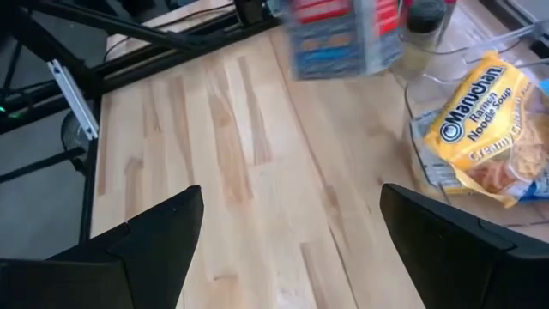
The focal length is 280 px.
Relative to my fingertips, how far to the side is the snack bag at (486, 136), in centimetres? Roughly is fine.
right by 20
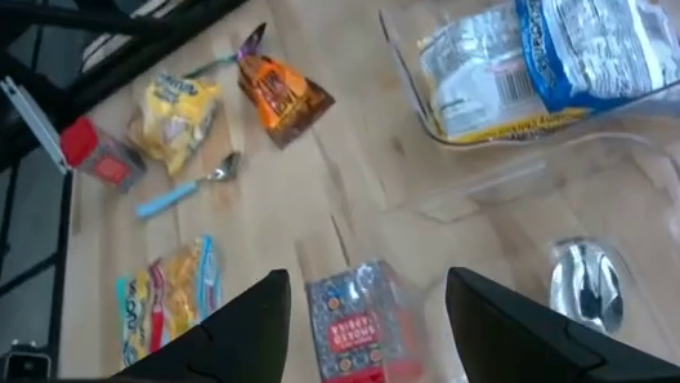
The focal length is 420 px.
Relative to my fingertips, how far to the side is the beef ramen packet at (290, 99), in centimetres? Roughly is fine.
left by 6
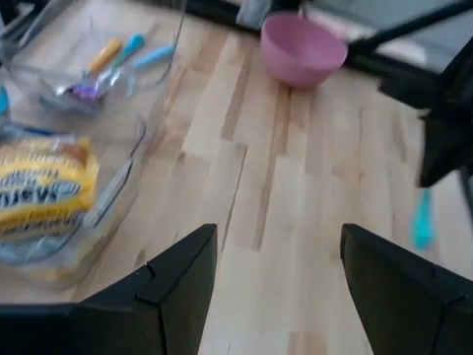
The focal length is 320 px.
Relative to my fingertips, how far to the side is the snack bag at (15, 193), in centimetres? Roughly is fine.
left by 19
